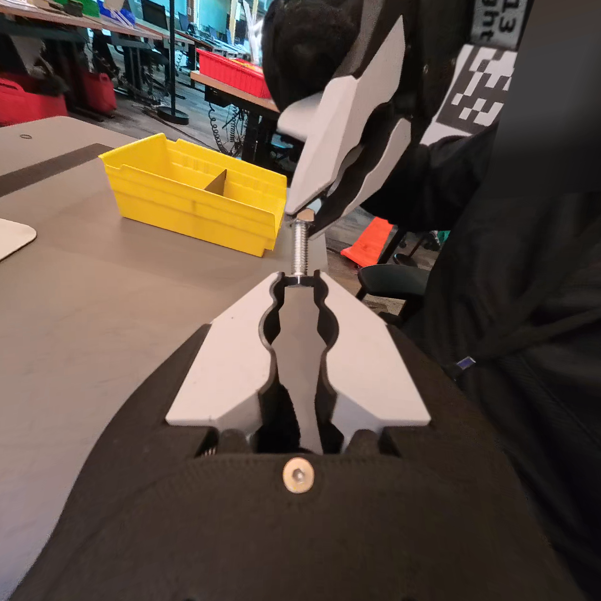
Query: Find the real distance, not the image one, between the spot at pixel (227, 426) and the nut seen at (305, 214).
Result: 10.8 cm
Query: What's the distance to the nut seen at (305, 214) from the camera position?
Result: 13.6 cm
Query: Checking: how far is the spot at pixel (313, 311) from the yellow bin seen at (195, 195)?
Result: 27.7 cm
